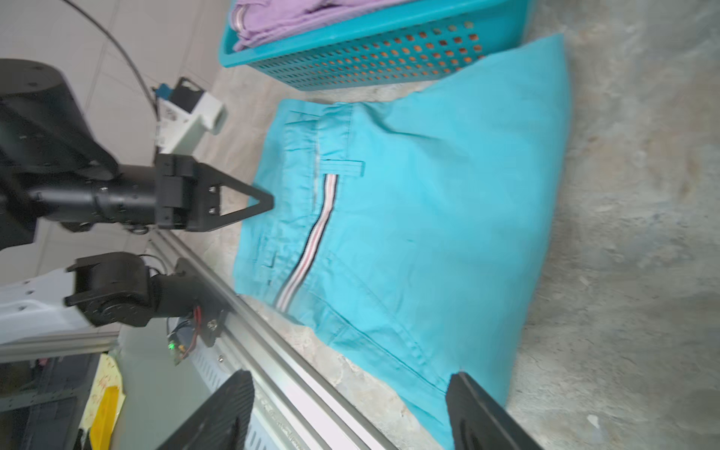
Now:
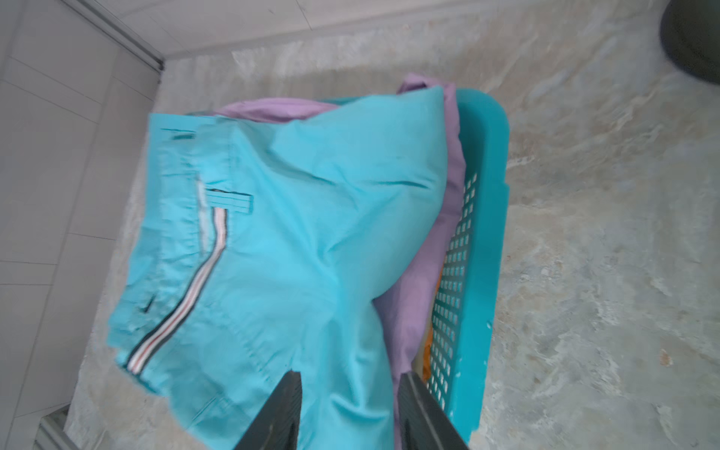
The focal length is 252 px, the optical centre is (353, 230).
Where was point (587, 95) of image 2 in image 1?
out of view
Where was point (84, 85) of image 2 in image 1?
out of view
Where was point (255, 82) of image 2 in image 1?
out of view
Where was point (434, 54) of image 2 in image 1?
out of view
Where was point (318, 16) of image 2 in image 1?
out of view
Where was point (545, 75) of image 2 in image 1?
out of view
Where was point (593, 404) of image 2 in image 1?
out of view
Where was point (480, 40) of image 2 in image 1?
out of view
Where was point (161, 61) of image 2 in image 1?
out of view
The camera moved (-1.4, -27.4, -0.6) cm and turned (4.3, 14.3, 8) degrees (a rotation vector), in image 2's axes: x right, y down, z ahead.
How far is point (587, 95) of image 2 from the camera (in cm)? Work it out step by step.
In image 1: out of view, so can't triangulate
Depth by eye ≈ 23.6 cm
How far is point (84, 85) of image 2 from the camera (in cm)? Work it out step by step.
In image 1: out of view, so can't triangulate
Depth by eye ≈ 49.5 cm
